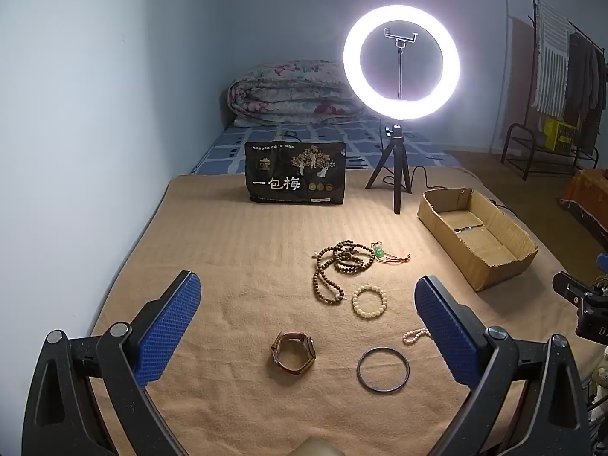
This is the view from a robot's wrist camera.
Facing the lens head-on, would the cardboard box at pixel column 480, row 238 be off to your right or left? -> left
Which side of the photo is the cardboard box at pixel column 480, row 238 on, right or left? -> right
